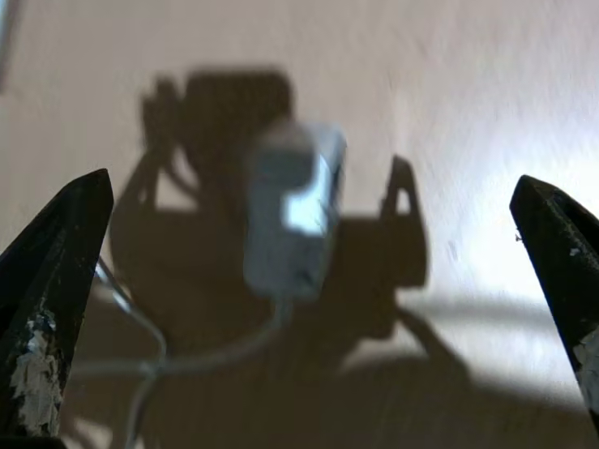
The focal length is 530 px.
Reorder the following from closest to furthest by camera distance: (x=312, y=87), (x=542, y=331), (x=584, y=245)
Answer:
1. (x=584, y=245)
2. (x=542, y=331)
3. (x=312, y=87)

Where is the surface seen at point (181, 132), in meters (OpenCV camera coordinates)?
(-0.058, -0.045, 0.256)

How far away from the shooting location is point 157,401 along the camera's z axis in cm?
24.9

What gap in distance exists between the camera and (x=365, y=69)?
0.24 meters

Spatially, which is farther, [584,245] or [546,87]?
[546,87]

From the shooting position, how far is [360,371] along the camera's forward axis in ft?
0.75

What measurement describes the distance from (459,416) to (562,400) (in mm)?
39

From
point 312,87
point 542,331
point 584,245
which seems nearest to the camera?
point 584,245

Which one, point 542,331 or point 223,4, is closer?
point 542,331

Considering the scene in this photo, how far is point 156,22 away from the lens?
258 mm

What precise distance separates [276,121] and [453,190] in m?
0.08

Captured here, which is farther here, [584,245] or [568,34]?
[568,34]

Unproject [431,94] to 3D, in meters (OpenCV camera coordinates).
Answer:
(0.057, -0.057, 0.231)

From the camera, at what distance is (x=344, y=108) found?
0.786 ft

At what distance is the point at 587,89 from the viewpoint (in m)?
0.22

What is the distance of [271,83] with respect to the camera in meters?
0.25

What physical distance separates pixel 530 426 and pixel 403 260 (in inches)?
3.15

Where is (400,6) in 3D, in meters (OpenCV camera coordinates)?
(0.045, -0.098, 0.237)

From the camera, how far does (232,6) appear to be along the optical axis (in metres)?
0.25

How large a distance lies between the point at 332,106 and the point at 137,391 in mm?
164

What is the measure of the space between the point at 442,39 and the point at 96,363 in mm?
224

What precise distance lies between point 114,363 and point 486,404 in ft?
0.56

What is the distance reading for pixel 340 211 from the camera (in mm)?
236
